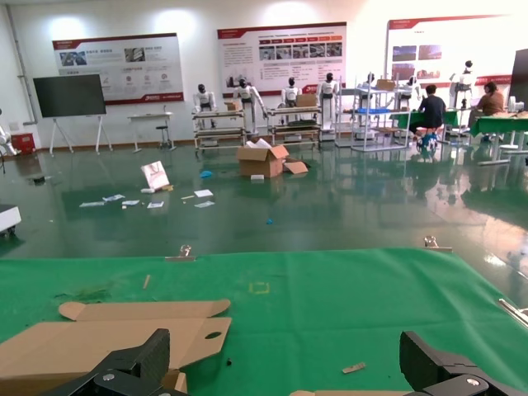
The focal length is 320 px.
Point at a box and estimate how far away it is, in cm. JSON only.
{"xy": [256, 161], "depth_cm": 427.6}
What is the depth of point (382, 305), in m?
0.558
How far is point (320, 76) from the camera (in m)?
6.458
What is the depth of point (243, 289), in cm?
63.0
